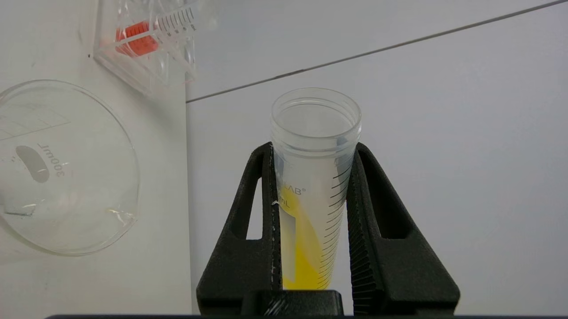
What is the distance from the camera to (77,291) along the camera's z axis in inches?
8.79

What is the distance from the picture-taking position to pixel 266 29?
47.6 centimetres

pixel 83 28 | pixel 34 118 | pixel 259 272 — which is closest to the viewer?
pixel 259 272

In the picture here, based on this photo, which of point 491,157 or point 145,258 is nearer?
point 145,258

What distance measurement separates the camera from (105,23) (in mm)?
307

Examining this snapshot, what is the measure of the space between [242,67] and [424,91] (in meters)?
0.274

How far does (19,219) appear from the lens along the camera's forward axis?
195mm

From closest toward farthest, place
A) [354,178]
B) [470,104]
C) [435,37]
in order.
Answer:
[354,178], [470,104], [435,37]

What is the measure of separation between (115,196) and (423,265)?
290mm

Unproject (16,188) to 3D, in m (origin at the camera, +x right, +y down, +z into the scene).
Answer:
(-0.185, 0.017, 0.197)

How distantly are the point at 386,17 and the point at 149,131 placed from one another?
0.374 metres

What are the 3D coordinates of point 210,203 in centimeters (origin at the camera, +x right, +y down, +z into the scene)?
(-10.9, 5.7, 41.4)

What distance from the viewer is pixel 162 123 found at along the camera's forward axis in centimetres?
38.9

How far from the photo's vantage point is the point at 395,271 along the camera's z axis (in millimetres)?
71

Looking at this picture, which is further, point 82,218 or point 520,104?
point 520,104

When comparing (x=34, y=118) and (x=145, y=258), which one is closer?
(x=34, y=118)

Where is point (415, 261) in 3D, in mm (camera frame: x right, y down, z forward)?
(33, 25, 74)

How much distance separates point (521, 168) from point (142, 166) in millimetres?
440

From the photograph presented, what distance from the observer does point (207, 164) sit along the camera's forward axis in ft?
1.417

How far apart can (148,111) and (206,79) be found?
14.2 centimetres

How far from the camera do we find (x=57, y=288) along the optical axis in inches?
8.22

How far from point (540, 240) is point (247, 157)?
1.191 feet

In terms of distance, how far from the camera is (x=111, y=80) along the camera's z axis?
1.011 feet
